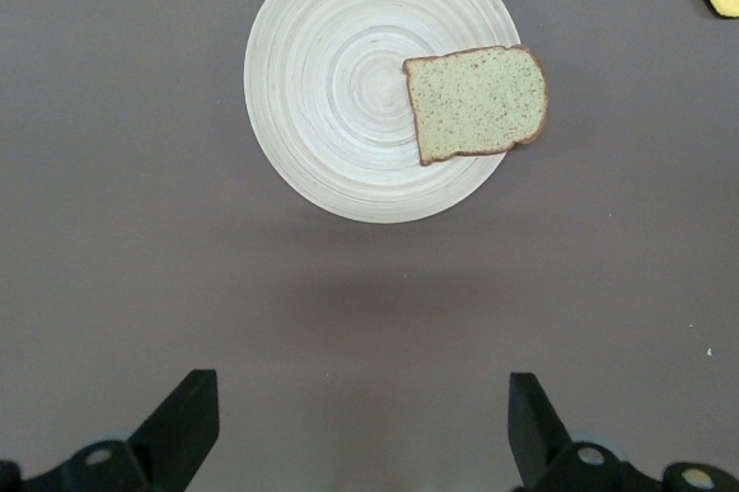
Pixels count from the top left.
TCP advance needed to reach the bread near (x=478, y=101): 0.361 metres
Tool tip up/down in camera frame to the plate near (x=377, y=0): up
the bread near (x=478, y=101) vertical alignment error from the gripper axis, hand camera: up: 0.130 metres
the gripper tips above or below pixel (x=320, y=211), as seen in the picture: below
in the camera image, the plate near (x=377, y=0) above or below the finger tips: above
